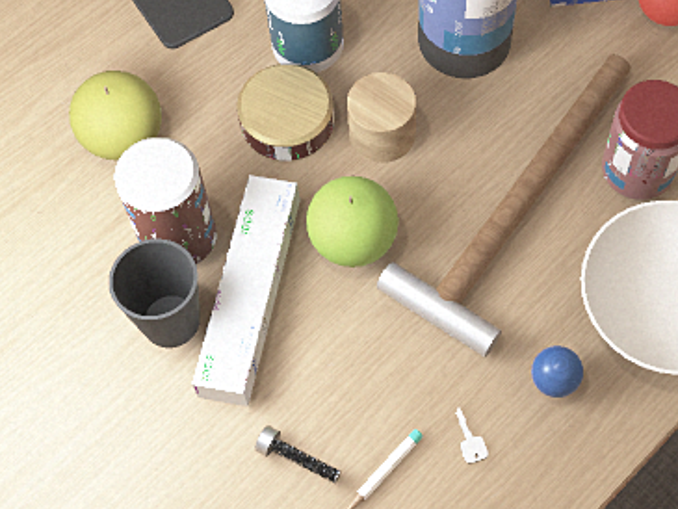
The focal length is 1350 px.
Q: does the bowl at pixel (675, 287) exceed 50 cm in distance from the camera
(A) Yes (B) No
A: A
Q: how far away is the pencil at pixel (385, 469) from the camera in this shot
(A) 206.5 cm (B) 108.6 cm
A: B
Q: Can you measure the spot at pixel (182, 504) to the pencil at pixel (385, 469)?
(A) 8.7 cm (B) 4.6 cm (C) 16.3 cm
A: C
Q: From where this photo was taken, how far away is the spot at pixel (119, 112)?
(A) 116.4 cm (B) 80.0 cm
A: A
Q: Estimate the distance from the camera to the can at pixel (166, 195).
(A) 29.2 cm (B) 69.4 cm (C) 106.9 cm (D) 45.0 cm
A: C
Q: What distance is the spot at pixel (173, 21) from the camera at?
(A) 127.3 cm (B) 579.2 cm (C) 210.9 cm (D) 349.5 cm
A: A
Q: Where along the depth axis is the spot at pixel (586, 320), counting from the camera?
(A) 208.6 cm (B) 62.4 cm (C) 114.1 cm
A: C
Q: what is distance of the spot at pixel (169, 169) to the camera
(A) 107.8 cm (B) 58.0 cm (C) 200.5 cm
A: A
